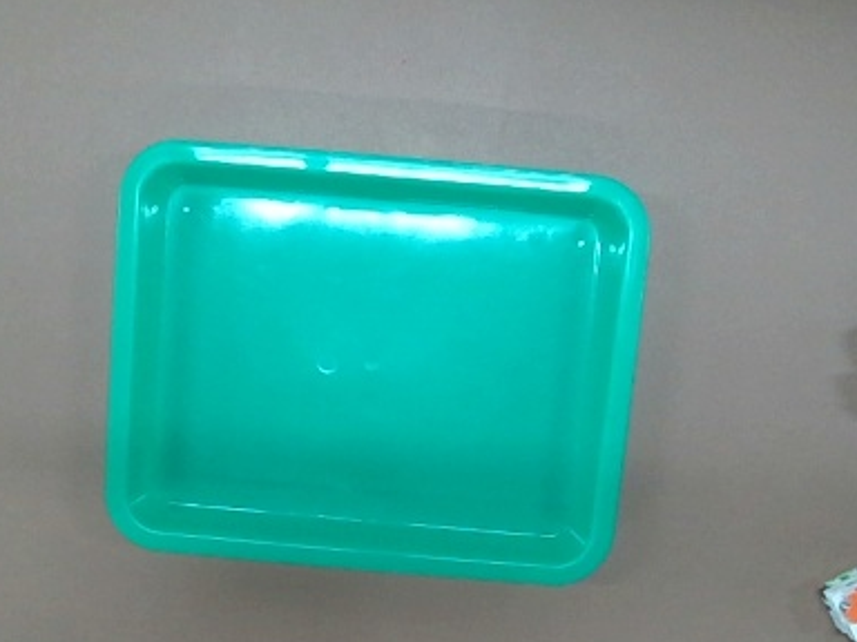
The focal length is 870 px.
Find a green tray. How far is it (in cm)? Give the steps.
Pixel: (373, 351)
Endpoints: (114, 342), (630, 384)
Size in the image = √((630 − 114)² + (384 − 342)²) = 518 px
Actual size ≈ 32.7 cm
Depth = focal length × actual size ÷ size in the image = 870 × 32.7 ÷ 518 = 54.9 cm
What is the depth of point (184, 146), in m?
0.531
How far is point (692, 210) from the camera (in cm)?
56.1
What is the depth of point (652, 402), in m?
0.577
